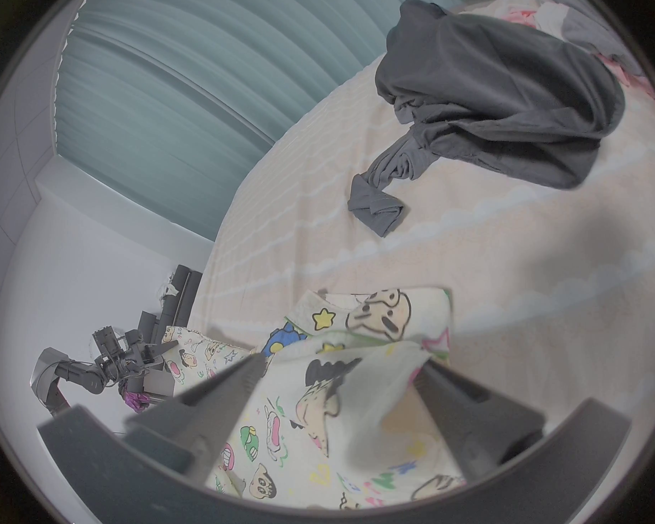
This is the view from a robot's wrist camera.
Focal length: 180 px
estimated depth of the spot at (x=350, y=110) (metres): 0.38
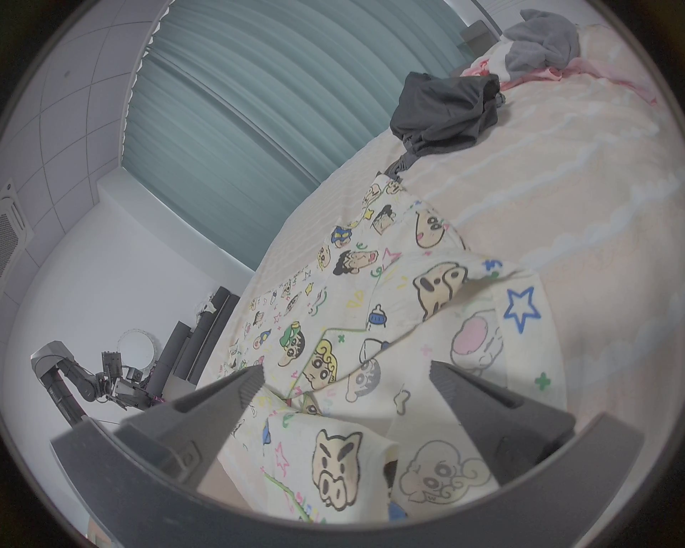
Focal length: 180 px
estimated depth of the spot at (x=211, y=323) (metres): 1.83
